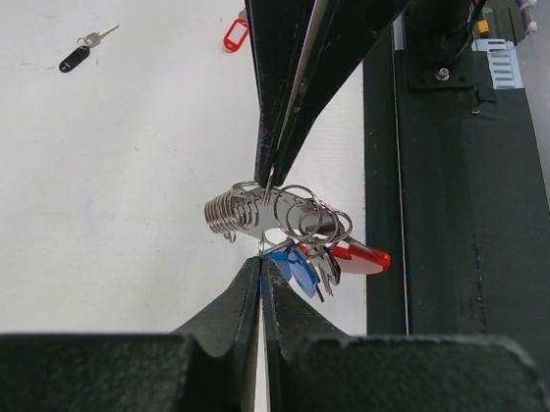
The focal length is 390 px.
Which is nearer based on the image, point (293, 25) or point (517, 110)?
point (293, 25)

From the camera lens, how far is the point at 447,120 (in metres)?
0.41

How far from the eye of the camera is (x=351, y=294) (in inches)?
13.93

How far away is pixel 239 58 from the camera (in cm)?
48.5

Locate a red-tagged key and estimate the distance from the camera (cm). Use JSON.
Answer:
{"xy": [234, 35], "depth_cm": 49.3}

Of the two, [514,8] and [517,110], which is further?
[514,8]

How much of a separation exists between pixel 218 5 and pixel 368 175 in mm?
321

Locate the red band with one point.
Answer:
[365, 259]

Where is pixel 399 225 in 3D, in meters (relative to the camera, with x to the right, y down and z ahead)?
(0.121, 0.019, 0.377)

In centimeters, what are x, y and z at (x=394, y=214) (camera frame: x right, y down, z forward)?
(11.7, 0.8, 38.2)

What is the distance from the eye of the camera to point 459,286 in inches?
13.48

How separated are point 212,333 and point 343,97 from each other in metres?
0.40

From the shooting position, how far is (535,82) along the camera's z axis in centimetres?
41.9

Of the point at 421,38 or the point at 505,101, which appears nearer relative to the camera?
the point at 505,101

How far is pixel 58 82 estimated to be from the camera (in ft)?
1.66

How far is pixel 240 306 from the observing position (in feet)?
0.31

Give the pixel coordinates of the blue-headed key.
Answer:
(294,269)

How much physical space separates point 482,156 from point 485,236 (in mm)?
85

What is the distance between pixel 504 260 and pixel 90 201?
423mm

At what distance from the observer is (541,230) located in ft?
1.16
